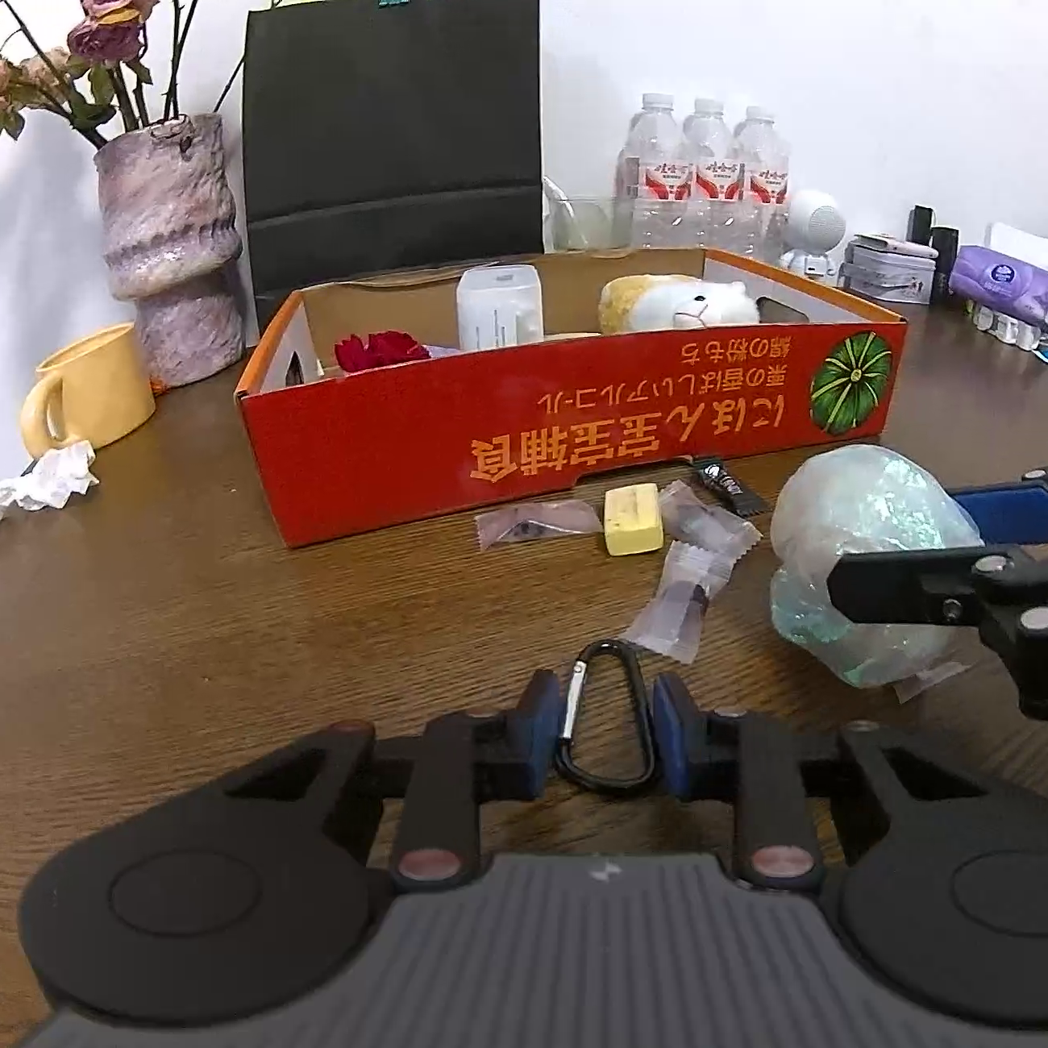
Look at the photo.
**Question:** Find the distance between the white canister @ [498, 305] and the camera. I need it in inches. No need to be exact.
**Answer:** ~11 inches.

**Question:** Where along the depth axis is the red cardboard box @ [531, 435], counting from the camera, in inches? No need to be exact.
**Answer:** ~10 inches.

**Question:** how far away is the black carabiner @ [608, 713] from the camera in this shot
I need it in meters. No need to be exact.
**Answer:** ~0.17 meters.

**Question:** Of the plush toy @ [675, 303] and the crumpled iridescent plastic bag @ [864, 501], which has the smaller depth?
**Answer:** The crumpled iridescent plastic bag.

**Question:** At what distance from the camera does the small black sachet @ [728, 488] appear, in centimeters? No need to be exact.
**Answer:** ~27 centimeters.

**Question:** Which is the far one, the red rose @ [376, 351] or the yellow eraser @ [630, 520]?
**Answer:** The red rose.

